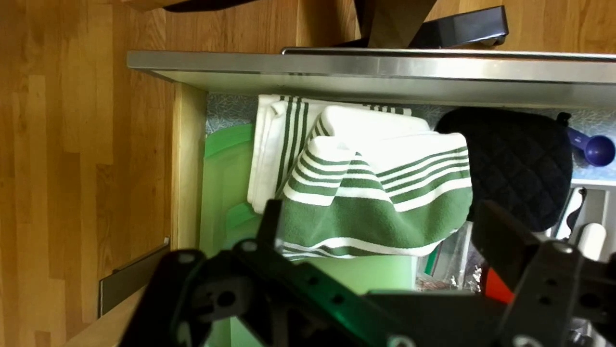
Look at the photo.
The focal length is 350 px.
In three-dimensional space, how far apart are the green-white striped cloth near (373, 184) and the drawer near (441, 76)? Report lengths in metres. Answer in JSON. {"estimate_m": 0.146}
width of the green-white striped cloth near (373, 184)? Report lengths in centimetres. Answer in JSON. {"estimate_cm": 26.1}
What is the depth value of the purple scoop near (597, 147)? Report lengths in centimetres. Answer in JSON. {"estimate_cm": 50.9}
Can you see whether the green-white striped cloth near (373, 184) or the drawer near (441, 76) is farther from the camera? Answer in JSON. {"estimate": "green-white striped cloth"}
